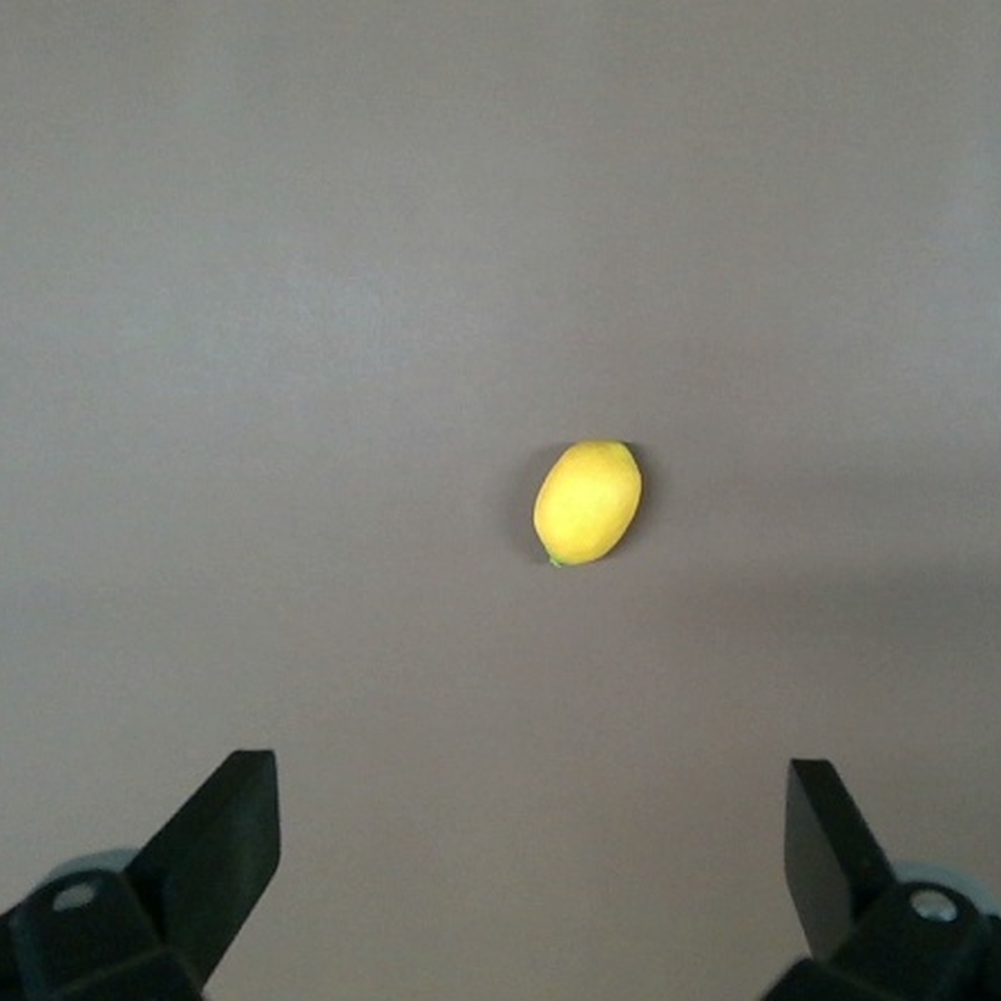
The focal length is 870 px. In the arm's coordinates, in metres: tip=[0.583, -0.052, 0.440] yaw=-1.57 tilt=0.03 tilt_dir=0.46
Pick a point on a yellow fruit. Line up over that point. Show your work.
Yellow fruit: pixel (588, 499)
Where the gripper would land: (582, 535)
Error right in the picture ~ 0.005 m
Error up in the picture ~ 0.024 m
Picture right, in the arm's axes = (cos(yaw), sin(yaw)) = (cos(-1.57), sin(-1.57)) = (0.001, -1.000)
Picture up, in the arm's axes = (-sin(yaw), cos(yaw)) = (1.000, 0.001)
Move = error right * picture right + error up * picture up = 0.005 * (0.001, -1.000) + 0.024 * (1.000, 0.001) = (0.024, -0.005) m
Goal = tip + move = (0.583, -0.052) + (0.024, -0.005) = (0.607, -0.057) m
Distance to move = sqrt(0.024**2 + (-0.005)**2) = 0.025 m
Lined up before the move (within 0.02 m)? 0.025 >= 0.02, so no
